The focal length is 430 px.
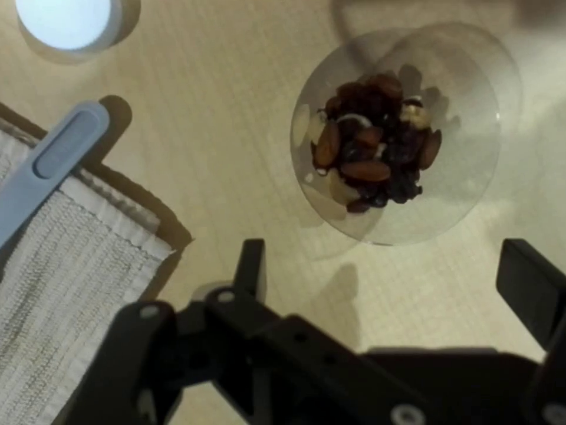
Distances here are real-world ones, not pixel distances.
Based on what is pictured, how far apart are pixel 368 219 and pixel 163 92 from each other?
13.6 cm

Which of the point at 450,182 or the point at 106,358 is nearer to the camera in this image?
the point at 106,358

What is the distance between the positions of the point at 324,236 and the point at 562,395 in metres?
0.19

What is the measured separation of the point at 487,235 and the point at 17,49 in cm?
28.3

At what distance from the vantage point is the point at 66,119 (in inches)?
8.80

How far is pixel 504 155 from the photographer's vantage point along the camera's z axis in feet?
0.83

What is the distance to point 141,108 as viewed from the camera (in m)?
0.24

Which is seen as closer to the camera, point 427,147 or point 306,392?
point 306,392

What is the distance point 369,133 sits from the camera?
208 millimetres

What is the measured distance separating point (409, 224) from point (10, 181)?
216 millimetres

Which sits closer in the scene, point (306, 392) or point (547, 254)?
point (306, 392)

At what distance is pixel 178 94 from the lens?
23.9 cm

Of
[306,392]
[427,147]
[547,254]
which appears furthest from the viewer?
[547,254]

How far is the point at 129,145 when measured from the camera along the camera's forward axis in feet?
0.80

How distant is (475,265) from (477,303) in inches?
0.99

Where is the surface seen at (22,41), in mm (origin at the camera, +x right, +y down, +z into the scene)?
(-135, -89, 232)

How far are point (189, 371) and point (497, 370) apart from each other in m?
0.07

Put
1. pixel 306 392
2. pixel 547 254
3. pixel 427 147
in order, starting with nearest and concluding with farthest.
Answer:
pixel 306 392
pixel 427 147
pixel 547 254

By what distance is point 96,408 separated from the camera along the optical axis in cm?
8.0

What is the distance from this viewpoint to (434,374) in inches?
3.45

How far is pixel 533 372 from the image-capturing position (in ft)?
0.27

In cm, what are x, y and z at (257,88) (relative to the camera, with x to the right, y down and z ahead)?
(-1.4, -6.9, 24.0)

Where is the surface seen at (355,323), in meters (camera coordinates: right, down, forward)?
(0.045, 0.069, 0.267)
